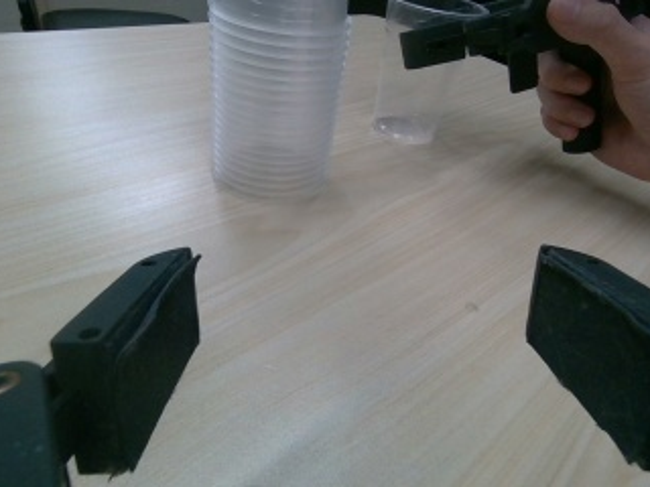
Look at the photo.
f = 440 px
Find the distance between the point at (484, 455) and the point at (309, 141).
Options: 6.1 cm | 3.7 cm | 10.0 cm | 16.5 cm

16.5 cm

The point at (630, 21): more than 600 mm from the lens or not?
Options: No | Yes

No

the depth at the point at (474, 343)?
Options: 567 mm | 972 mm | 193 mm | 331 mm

193 mm

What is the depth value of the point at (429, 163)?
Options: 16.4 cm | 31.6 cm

31.6 cm

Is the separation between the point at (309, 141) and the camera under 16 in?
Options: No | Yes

Yes

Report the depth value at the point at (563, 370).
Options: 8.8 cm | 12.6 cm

8.8 cm

